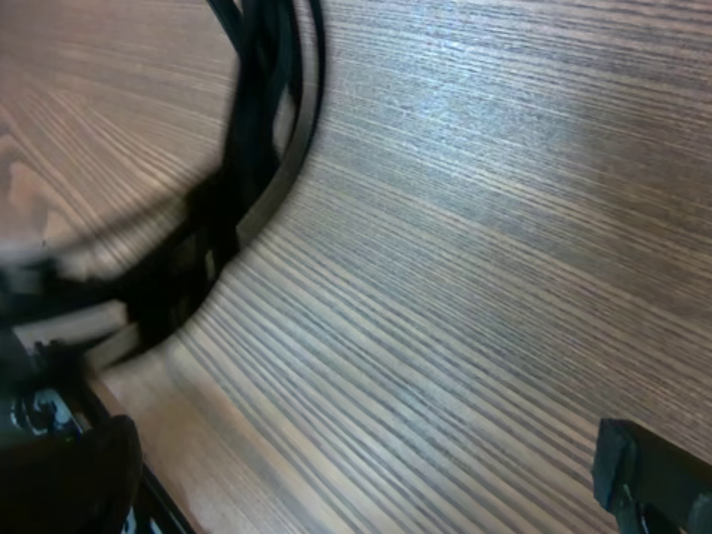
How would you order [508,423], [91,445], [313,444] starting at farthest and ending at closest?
[313,444]
[508,423]
[91,445]

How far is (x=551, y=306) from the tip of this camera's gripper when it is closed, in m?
0.105

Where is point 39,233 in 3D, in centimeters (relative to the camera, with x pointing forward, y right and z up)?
(51.2, -33.0, 3.5)

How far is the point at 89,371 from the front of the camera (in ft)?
1.452

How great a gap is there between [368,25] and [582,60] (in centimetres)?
10.2

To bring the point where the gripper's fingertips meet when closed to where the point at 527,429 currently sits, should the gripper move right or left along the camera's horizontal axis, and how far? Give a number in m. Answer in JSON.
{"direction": "right", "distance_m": 0.061}

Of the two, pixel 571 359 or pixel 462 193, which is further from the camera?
pixel 462 193

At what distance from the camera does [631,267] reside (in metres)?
0.155

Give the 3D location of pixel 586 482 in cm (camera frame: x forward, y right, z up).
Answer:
(16.6, 8.2, -7.6)

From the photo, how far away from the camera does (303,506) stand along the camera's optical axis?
262 mm

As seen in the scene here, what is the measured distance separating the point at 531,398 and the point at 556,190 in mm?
77

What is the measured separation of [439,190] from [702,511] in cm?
15.1

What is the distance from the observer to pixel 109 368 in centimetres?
41.5

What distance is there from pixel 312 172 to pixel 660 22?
6.28 inches

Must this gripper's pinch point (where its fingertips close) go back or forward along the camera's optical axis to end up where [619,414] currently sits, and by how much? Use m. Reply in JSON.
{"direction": "forward", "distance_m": 0.064}

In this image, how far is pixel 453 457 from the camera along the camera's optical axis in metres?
0.201

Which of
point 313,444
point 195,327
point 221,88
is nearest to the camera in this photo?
point 313,444

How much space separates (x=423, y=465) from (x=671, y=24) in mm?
189

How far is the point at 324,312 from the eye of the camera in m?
0.247

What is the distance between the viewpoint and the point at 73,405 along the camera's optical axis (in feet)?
1.349

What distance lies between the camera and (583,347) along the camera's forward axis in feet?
0.543

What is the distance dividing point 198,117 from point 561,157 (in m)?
0.236

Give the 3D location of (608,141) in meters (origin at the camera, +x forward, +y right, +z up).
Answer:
(0.158, 0.085, 0.042)

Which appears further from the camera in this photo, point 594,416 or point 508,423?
point 508,423

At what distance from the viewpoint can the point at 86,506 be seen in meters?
0.079

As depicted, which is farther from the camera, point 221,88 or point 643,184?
point 221,88

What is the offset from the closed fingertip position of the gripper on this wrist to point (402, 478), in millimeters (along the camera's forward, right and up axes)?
(123, 18, -62)
